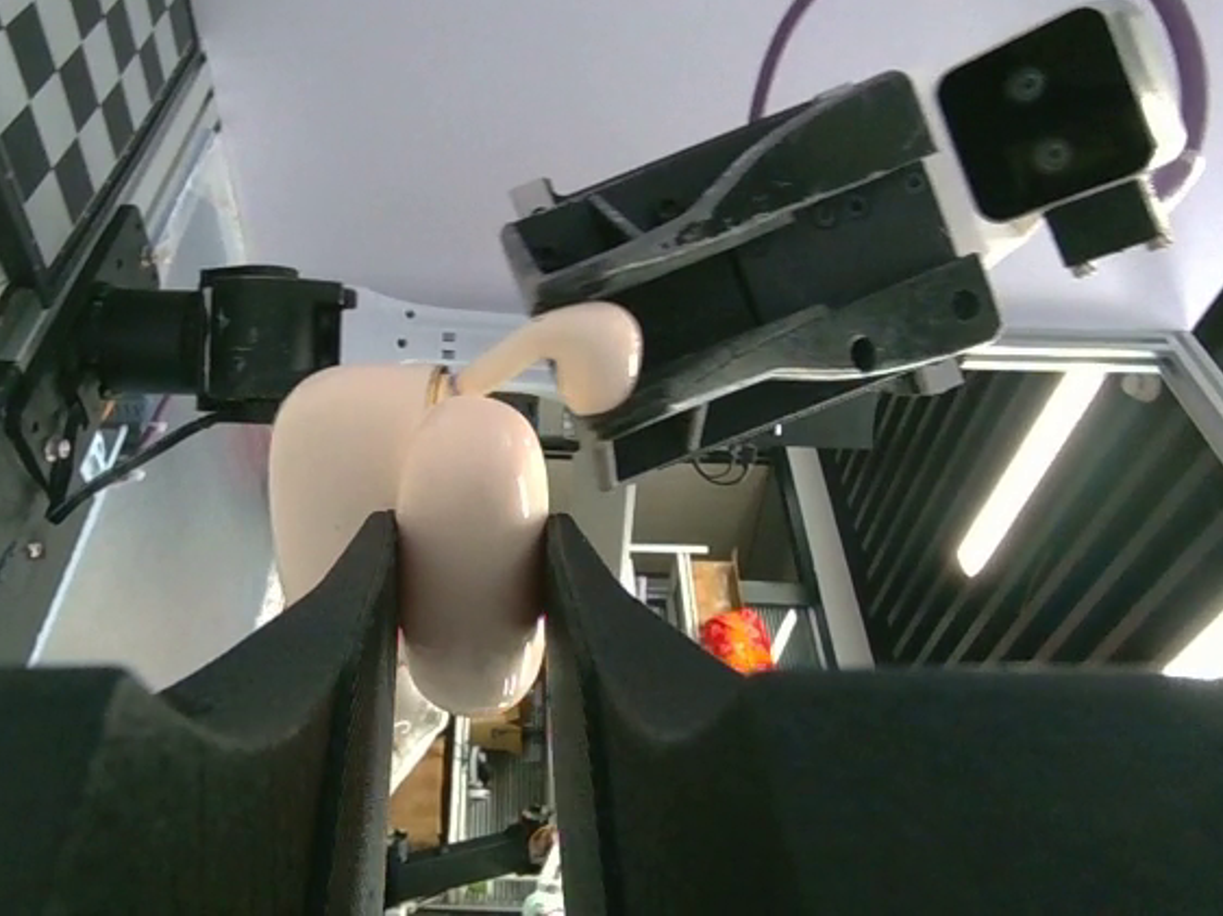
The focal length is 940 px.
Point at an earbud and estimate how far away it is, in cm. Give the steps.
Pixel: (586, 351)
Opposite edges: (498, 341), (637, 368)
Apparent size = sqrt((637 - 498)^2 + (368 - 341)^2) = 142 px
Real size: about 2.3 cm
Depth = focal length * real size / apparent size = 940 * 2.3 / 142 = 15.2 cm
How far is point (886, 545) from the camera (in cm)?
449.3
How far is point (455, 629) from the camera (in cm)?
13.6
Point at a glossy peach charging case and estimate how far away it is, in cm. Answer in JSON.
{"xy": [462, 501], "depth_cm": 13.2}
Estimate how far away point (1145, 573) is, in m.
2.879
